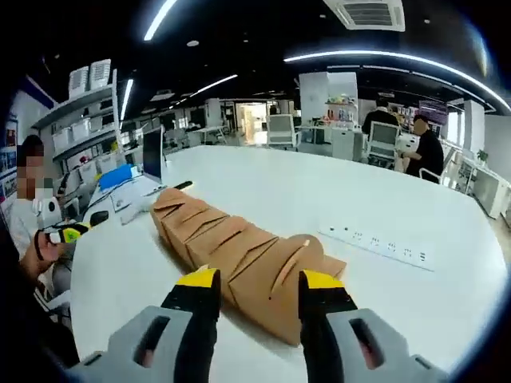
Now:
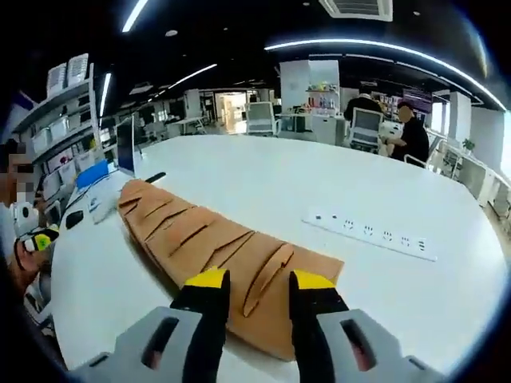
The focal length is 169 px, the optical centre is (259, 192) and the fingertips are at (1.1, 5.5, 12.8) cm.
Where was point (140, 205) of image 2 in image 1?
[177, 211]
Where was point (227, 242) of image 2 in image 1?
[257, 245]
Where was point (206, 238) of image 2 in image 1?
[240, 241]
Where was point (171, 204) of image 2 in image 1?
[206, 212]
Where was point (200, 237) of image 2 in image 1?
[234, 240]
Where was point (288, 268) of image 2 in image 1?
[298, 268]
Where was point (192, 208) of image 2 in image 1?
[226, 217]
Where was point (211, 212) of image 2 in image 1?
[243, 221]
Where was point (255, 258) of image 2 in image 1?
[279, 258]
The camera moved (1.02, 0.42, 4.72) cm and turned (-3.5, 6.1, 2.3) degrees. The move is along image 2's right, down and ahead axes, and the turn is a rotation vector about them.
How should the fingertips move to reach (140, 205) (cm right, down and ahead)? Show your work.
Same point in image 1: (177, 211)
Lens distortion: too large to triangulate
Estimated depth: about 22.8 cm
Right of the camera: about -19.5 cm
Down from the camera: about 2.1 cm
From the fingertips = (right, down, depth) - fingertips = (-19.5, 2.1, 22.8) - (1.1, 5.5, 12.8) = (-20.6, -3.4, 10.0) cm
Between the fingers? no
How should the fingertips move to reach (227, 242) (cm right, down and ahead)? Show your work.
Same point in image 1: (257, 245)
Lens distortion: too large to triangulate
Estimated depth: about 15.7 cm
Right of the camera: about -3.1 cm
Down from the camera: about 4.8 cm
From the fingertips = (right, down, depth) - fingertips = (-3.1, 4.8, 15.7) - (1.1, 5.5, 12.8) = (-4.2, -0.7, 2.9) cm
Between the fingers? no
